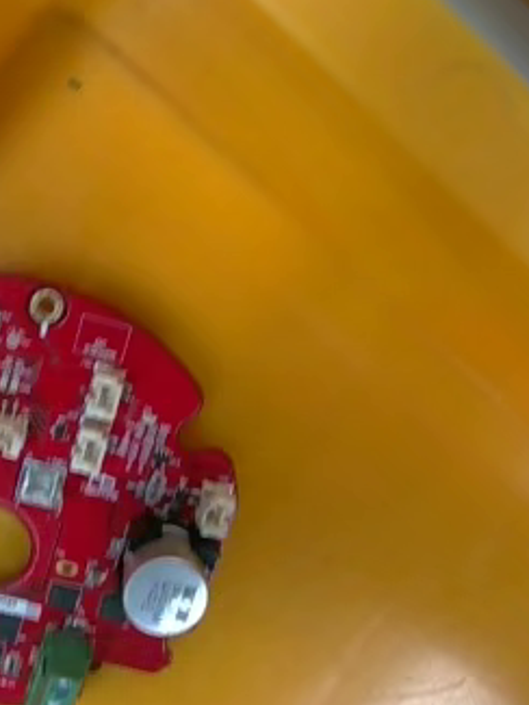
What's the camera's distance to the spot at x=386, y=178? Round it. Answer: 13 centimetres
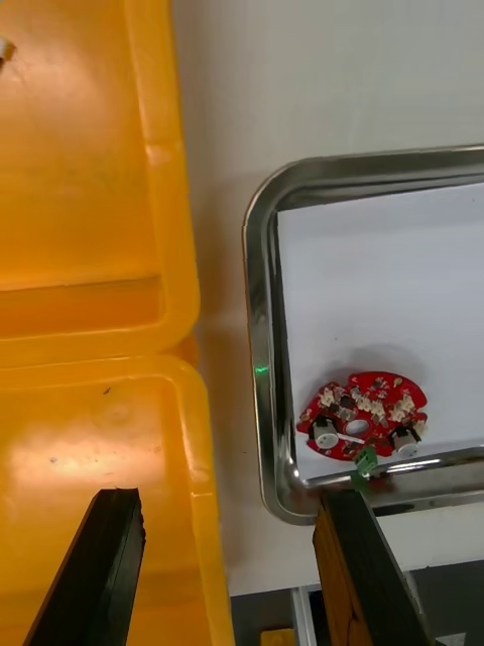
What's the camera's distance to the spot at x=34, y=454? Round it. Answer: 28 centimetres
